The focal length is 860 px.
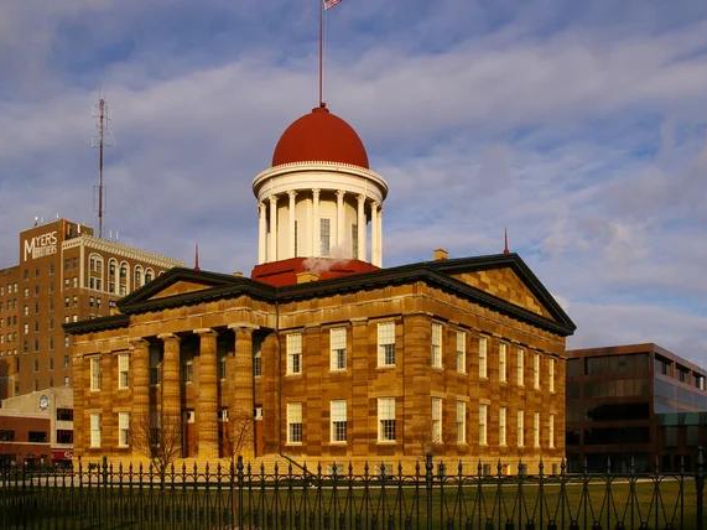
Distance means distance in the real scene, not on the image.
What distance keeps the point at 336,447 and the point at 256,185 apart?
2149 cm

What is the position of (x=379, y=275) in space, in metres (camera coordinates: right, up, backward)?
(1.41, -0.57, -46.59)

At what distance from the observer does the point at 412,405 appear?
45.6 metres

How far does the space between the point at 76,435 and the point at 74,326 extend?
26.3 ft

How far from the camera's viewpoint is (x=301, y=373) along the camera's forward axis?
5073cm

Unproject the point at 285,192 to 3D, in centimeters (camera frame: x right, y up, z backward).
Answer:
(-466, 495, -5899)

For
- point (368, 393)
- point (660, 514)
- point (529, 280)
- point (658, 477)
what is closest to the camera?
point (658, 477)

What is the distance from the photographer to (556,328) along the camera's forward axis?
2473 inches

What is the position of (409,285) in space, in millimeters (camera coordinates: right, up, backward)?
(2975, -1090, -46021)

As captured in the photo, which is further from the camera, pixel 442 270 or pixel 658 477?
pixel 442 270

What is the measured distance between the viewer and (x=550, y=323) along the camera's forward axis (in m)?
61.6

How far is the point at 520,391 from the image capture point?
5762 cm

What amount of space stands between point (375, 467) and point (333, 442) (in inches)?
154

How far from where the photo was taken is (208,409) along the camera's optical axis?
163 feet

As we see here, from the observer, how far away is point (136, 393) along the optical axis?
5452cm

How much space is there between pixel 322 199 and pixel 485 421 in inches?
738

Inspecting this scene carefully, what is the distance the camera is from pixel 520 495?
561 inches

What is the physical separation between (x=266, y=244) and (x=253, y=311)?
12.3 meters

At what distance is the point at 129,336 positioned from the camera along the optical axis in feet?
182

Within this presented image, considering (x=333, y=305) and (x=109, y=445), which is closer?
(x=333, y=305)

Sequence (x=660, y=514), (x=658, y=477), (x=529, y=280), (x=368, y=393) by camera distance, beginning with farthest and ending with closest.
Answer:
(x=529, y=280) > (x=368, y=393) > (x=660, y=514) > (x=658, y=477)

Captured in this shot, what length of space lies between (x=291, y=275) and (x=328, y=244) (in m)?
3.52

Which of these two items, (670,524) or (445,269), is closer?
(670,524)
